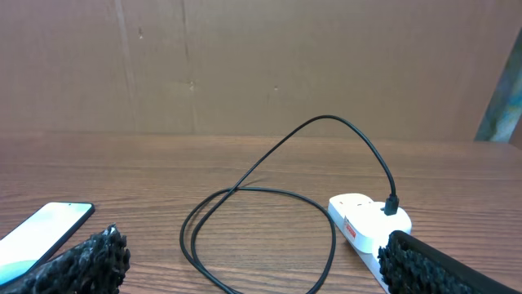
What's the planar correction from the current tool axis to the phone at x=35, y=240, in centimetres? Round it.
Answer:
left 28cm, down 17cm
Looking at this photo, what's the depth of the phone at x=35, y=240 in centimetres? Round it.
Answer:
32cm
